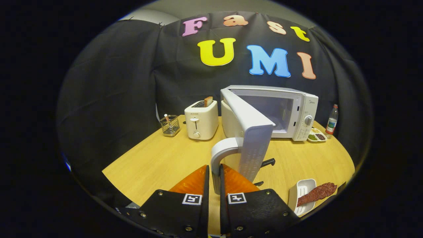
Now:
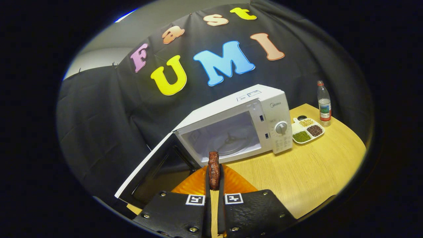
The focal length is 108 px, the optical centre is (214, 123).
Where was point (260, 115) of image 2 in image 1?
[298, 106]
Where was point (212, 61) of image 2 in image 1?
[260, 56]
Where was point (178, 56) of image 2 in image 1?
[234, 39]
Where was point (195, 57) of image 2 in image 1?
[248, 46]
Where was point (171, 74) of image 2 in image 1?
[219, 50]
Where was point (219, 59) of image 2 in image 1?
[267, 57]
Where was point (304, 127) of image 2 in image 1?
[313, 133]
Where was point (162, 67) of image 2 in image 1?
[213, 41]
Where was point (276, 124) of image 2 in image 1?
[306, 116]
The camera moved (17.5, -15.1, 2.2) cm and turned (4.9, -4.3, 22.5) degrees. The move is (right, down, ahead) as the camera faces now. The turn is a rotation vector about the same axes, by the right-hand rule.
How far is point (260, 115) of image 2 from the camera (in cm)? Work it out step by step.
Same point in image 1: (298, 106)
Lens distortion: too large to triangulate
Estimated depth ≈ 27.8 cm
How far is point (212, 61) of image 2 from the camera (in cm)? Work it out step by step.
Same point in image 1: (260, 56)
Lens distortion: too large to triangulate
Estimated depth ≈ 62.3 cm
